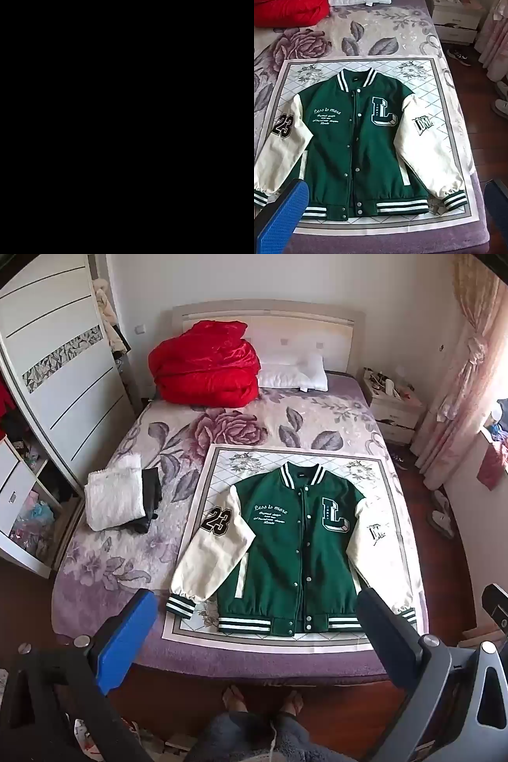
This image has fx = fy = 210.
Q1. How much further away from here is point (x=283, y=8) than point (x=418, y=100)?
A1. ~15.6 cm

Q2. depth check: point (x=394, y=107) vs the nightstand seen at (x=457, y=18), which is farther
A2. the nightstand seen at (x=457, y=18)

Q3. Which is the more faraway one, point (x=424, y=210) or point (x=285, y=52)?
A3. point (x=285, y=52)

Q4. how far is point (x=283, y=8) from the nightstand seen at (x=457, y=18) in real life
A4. ~144.7 cm

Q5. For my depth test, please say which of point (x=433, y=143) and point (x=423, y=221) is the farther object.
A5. point (x=433, y=143)

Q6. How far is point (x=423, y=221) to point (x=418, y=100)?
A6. ~55.7 cm

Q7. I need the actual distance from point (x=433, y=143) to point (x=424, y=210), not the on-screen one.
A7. ~29.8 cm

